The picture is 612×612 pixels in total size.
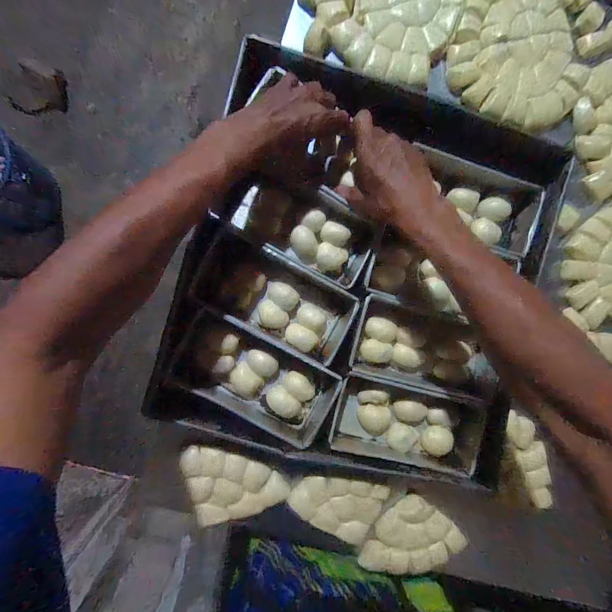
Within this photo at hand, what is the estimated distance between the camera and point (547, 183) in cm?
40.9

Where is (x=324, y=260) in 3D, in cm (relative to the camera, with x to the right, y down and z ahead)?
(2.4, -6.0, 41.3)

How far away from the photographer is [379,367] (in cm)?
44.8

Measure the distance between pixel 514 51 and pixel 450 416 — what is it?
0.514m

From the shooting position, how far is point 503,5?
0.438m

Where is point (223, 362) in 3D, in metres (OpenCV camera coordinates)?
(-0.104, 0.071, 0.397)

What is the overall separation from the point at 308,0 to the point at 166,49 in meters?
1.128

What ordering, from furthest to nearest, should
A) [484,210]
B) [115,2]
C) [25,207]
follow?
1. [115,2]
2. [25,207]
3. [484,210]

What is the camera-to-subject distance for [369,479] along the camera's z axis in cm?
42.7

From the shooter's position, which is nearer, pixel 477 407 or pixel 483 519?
pixel 477 407

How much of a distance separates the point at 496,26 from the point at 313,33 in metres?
0.257

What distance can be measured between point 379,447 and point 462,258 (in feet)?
0.960

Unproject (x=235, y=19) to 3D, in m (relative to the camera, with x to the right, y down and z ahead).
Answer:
(-0.279, -1.129, 1.244)

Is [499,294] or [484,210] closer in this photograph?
[499,294]

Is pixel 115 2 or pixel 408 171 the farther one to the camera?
pixel 115 2

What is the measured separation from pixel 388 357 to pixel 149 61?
1.496 m

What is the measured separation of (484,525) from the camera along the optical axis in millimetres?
479

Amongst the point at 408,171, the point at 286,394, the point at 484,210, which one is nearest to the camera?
the point at 408,171

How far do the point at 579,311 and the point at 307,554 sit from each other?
542 millimetres

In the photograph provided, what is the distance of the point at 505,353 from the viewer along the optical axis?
284mm

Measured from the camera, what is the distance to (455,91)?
44.9 cm

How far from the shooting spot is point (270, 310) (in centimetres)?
41.4

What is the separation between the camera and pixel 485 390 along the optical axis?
0.414m
